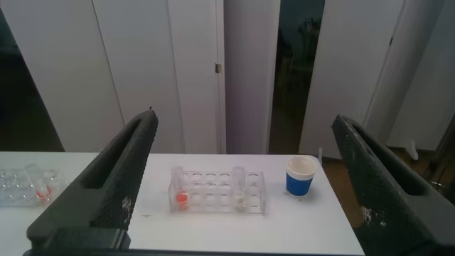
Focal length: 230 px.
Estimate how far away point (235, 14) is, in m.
1.18
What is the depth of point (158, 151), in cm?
169.3
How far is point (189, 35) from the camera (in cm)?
114.6
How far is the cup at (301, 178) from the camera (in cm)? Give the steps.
Real size ≈ 10.2 cm
Opposite edges: (301, 156), (301, 195)
Size in pixels = 195 − 156 = 39 px
Depth = focal length × real size / size in pixels = 230 × 10.2 / 39 = 60.2 cm
